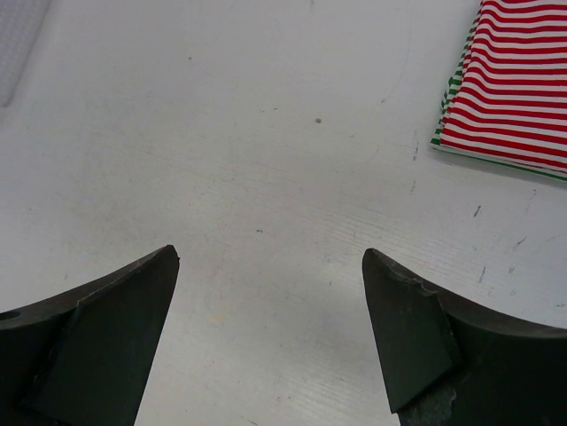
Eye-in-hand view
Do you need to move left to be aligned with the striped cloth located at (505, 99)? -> nope
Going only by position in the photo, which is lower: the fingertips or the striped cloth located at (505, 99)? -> the fingertips
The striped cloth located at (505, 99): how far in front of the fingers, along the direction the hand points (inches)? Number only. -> 7.7
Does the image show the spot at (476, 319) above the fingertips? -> nope
